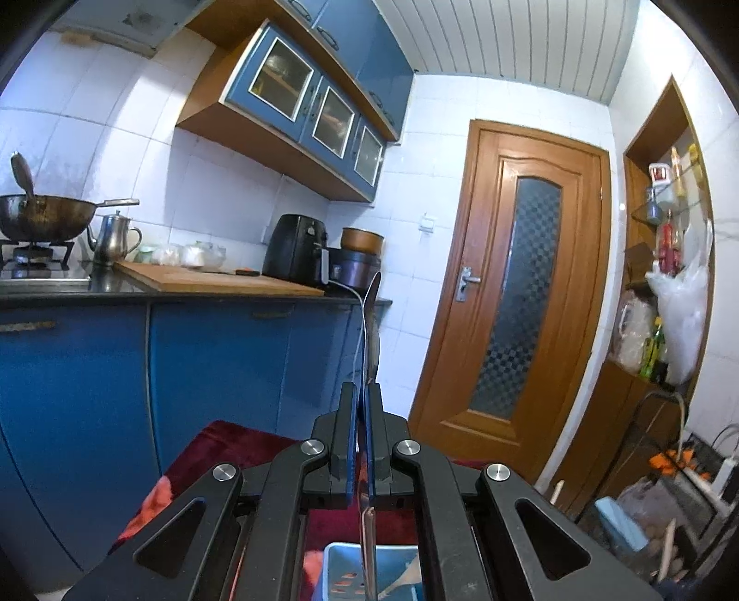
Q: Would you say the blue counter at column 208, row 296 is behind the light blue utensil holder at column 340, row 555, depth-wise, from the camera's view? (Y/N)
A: Y
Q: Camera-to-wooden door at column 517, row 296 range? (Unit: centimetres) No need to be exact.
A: 128 centimetres
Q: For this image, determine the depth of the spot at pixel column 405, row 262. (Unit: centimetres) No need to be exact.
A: 152 centimetres
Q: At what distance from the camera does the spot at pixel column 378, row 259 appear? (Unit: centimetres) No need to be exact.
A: 144 centimetres
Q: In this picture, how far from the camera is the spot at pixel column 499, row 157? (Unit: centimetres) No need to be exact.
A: 126 centimetres
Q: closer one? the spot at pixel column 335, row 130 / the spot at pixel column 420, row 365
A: the spot at pixel column 335, row 130
